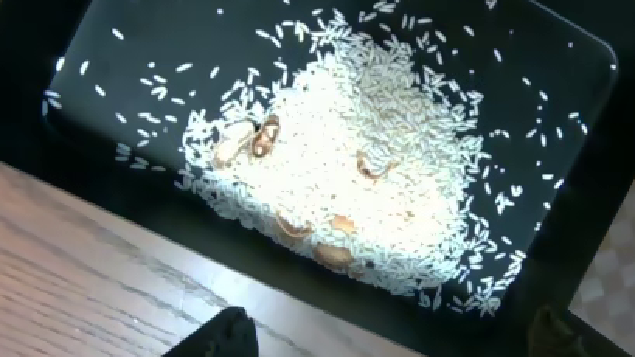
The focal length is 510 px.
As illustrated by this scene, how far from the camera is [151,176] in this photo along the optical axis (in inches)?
10.07

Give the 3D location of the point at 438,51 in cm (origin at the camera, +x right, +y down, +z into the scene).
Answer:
(6.0, -6.3, 24.3)

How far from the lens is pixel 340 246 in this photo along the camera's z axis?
25.4 cm

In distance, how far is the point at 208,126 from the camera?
0.825 feet

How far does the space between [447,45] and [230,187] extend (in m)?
0.13

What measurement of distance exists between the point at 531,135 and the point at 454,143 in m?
0.04

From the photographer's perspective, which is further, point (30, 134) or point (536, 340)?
point (30, 134)

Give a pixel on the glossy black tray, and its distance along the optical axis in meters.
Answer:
(73,14), 0.245 meters

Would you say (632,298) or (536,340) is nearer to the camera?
(536,340)

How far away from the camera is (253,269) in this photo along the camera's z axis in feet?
0.75

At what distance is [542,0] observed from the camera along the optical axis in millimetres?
236

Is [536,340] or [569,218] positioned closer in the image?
[536,340]

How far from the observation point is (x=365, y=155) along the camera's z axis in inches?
9.77

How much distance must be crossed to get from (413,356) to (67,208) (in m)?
0.19

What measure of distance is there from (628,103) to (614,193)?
0.160ft

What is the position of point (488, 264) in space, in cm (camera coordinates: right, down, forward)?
(8.9, 4.5, 25.6)

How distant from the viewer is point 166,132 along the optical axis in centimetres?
25.3

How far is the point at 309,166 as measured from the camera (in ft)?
0.82
